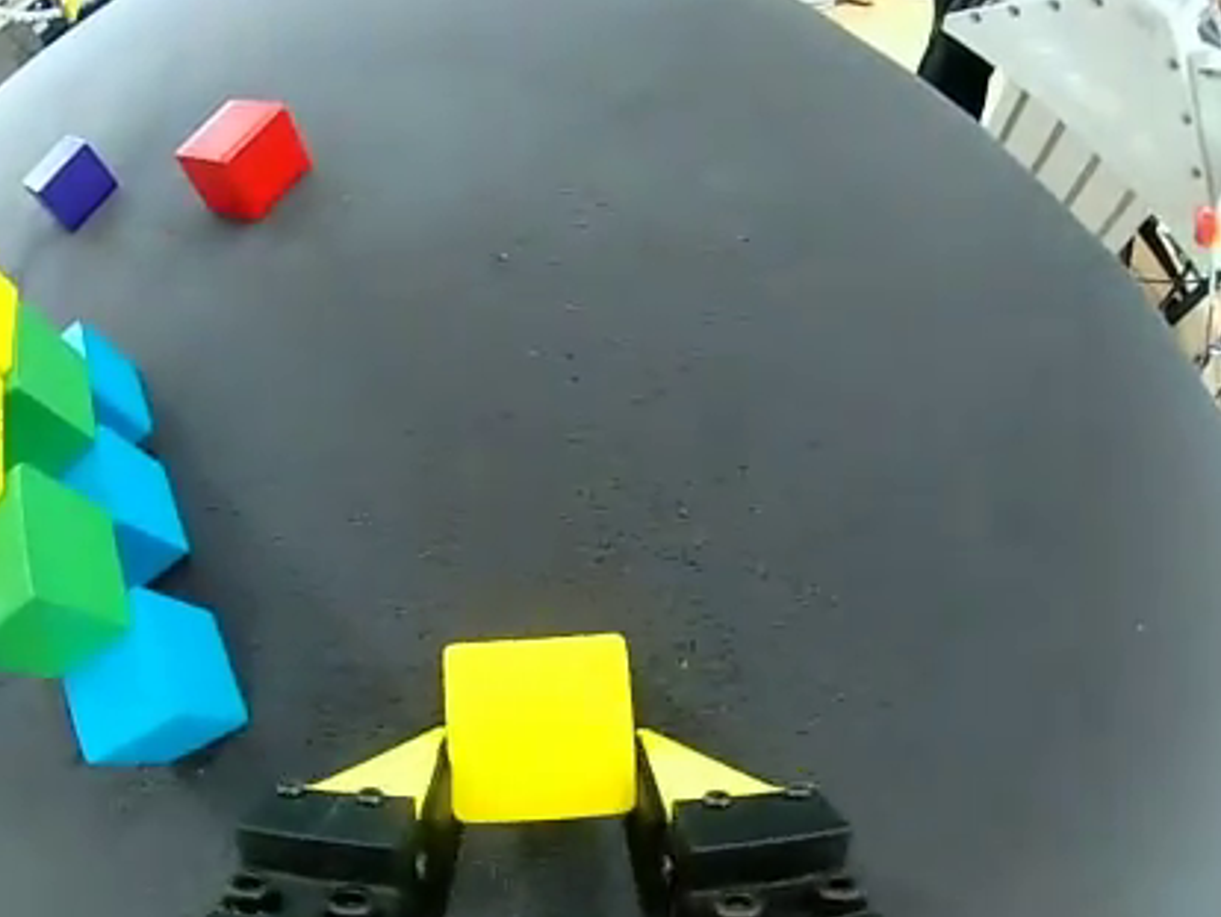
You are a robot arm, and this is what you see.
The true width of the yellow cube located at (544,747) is 3.0 centimeters.
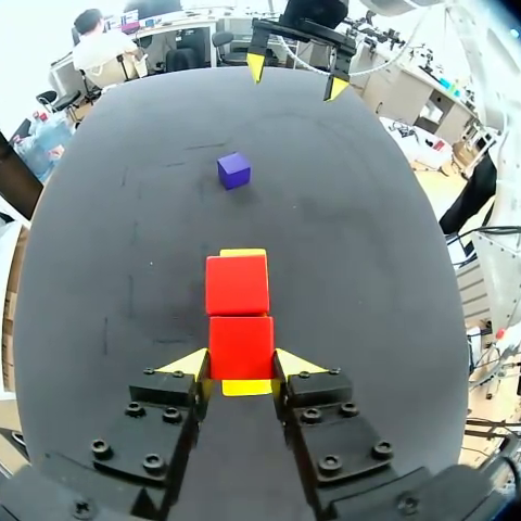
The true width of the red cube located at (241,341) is 3.0 centimeters.
